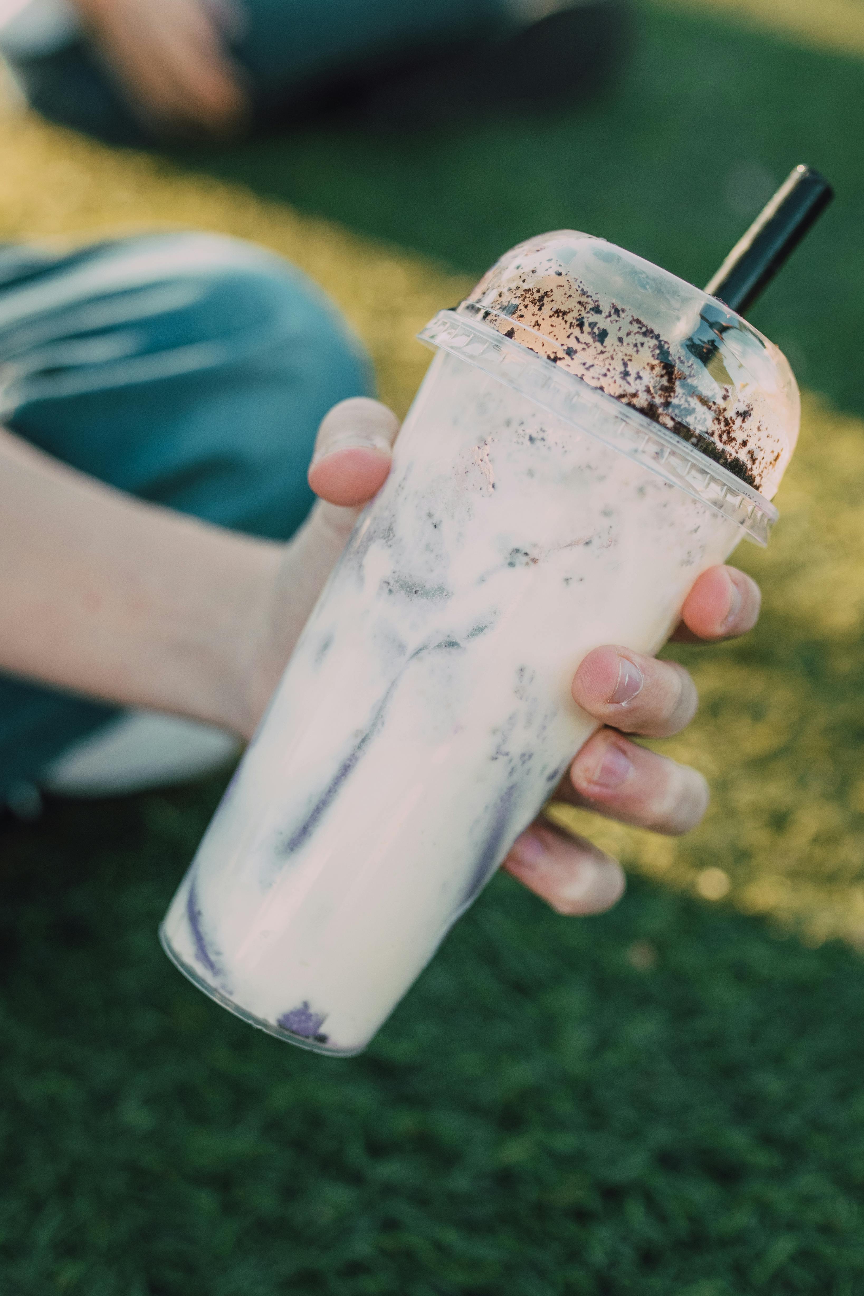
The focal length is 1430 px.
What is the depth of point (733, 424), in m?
0.321
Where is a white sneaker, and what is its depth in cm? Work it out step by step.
Pixel: (137, 756)
Edges: (36, 779), (236, 738)
Size in pixels = √((236 − 36)² + (779 − 738)²) = 204 px
Physical size ≈ 8.0 cm
Distance from the camera = focal length × physical size / size in pixels = 1430 × 8.0 / 204 = 56.1 cm
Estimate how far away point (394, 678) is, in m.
0.335
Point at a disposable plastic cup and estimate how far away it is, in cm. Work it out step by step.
Pixel: (472, 634)
Edges: (245, 1016), (685, 284)
Size in pixels = √((685 − 245)² + (1016 − 284)²) = 854 px
Physical size ≈ 19.9 cm
Distance from the camera = focal length × physical size / size in pixels = 1430 × 19.9 / 854 = 33.3 cm
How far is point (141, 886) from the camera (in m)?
0.551
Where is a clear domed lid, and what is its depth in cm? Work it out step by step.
Pixel: (648, 346)
Edges: (500, 261), (796, 437)
Size in pixels = √((796 − 500)² + (437 − 261)²) = 344 px
Physical size ≈ 7.7 cm
Distance from the camera = focal length × physical size / size in pixels = 1430 × 7.7 / 344 = 32.0 cm
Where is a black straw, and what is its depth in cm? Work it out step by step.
Pixel: (771, 239)
Edges: (723, 301), (819, 174)
Size in pixels = √((819 − 723)² + (301 − 174)²) = 159 px
Physical size ≈ 3.9 cm
Distance from the camera = focal length × physical size / size in pixels = 1430 × 3.9 / 159 = 35.1 cm
